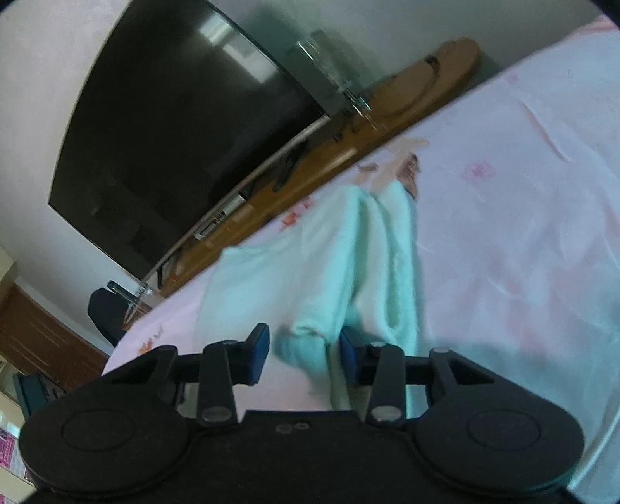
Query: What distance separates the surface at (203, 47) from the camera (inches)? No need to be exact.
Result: Approximately 23 in.
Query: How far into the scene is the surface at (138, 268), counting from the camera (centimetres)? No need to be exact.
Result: Approximately 125 cm.
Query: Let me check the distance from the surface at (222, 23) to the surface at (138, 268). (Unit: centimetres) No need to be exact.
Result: Approximately 114 cm.
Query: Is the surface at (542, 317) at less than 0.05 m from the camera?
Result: No.
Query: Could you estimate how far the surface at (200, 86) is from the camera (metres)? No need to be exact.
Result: Approximately 0.66 m.
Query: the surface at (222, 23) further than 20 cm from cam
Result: Yes.
